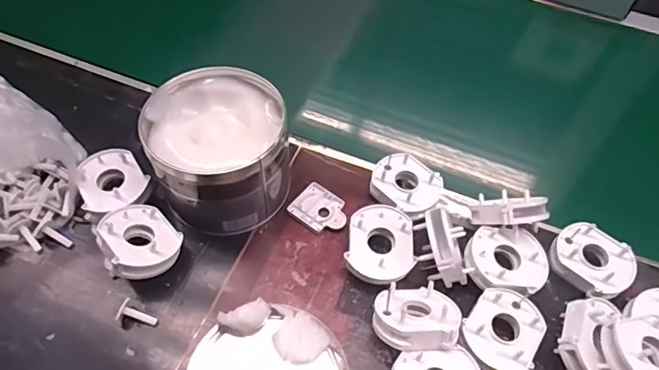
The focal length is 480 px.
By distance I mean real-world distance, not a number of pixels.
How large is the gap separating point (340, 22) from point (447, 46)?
21.5 centimetres

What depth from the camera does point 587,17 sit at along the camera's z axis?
753mm

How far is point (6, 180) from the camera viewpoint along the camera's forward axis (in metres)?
0.466

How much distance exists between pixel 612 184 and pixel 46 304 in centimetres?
92.1

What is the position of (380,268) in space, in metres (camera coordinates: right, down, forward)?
(0.045, 0.075, 0.429)

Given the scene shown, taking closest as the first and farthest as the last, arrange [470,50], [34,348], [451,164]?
[34,348] < [451,164] < [470,50]

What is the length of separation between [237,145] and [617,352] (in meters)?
0.360

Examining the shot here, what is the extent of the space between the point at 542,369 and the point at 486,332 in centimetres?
6.3

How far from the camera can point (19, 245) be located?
0.458 m

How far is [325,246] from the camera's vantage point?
472 mm

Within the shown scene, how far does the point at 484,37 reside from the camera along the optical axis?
34.68 inches

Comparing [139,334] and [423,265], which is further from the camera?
[423,265]

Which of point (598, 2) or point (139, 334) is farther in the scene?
point (598, 2)

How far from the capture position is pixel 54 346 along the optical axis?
0.413 metres

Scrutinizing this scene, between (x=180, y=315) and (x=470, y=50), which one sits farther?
(x=470, y=50)

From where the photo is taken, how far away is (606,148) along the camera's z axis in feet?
2.948

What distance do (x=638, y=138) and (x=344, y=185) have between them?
2.087 ft

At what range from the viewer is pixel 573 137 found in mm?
946

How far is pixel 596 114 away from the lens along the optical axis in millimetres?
897

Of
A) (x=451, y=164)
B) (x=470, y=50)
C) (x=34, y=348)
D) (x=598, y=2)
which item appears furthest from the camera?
(x=470, y=50)

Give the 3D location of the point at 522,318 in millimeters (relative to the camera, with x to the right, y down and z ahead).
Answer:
(164, 114, 410)

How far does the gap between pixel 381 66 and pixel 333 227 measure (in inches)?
21.13

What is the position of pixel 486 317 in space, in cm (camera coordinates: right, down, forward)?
(13.3, 11.2, 40.7)
